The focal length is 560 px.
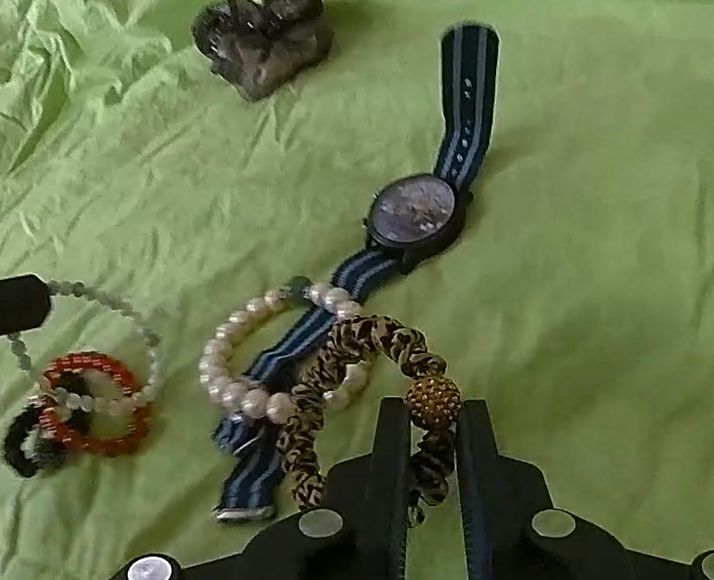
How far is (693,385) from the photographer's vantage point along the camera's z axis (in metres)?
0.130

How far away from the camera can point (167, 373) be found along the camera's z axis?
22.2 centimetres

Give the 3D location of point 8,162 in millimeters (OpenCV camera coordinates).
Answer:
(-378, -130, 498)

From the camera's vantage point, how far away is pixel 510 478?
3.60 inches

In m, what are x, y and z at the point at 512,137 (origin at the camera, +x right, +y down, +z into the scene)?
(0.068, -0.068, 0.233)

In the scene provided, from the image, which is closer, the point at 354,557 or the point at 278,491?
the point at 354,557

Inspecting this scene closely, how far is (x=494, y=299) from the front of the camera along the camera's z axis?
18.3 cm

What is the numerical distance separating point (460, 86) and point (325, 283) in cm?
9.3

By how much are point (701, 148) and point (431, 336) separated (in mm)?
127

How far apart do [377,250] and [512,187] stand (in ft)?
0.199

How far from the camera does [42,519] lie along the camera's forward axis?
0.643 ft

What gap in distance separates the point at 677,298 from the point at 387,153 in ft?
0.511

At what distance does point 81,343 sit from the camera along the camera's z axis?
25.9cm

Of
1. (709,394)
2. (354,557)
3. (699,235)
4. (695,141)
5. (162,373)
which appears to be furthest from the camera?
(162,373)

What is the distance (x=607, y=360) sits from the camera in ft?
0.489

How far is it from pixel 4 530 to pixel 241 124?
266 millimetres

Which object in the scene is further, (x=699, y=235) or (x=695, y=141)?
(x=695, y=141)

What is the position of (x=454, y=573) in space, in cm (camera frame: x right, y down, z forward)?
(2.4, 7.5, 13.0)

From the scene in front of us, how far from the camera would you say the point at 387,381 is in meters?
0.182

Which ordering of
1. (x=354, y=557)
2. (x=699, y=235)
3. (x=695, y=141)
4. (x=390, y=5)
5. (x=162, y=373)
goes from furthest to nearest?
(x=390, y=5), (x=162, y=373), (x=695, y=141), (x=699, y=235), (x=354, y=557)

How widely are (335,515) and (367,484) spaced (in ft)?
0.034

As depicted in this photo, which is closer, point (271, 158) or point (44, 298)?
point (44, 298)

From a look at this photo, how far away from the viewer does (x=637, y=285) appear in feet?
0.519
